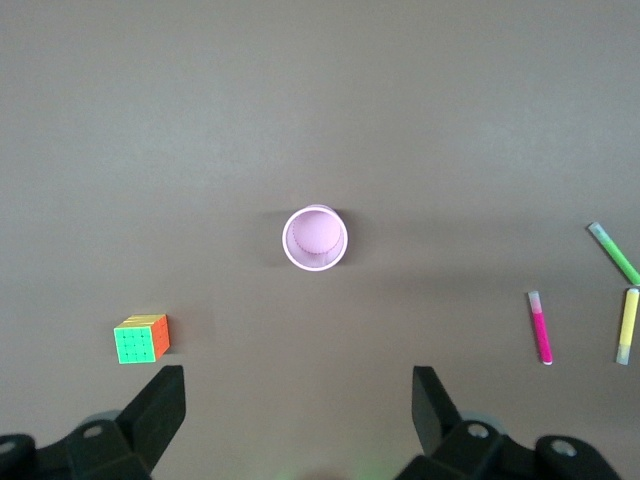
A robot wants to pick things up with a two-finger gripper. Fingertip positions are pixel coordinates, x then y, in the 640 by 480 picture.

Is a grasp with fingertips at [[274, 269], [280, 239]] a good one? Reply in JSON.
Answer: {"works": false, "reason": "finger_hits_object"}

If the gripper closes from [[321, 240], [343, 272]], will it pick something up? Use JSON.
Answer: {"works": true}

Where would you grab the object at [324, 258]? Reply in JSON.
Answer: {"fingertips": [[321, 198], [348, 253]]}

